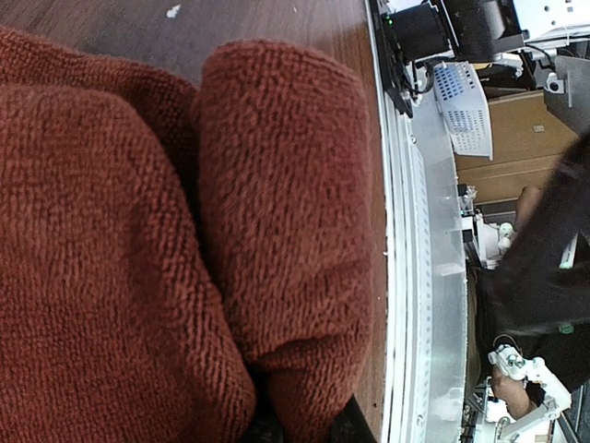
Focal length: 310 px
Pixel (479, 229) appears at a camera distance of 83.1 centimetres.
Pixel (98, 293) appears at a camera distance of 5.0 centimetres.
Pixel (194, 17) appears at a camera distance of 8.8 centimetres.
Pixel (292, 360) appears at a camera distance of 6.4 centimetres.
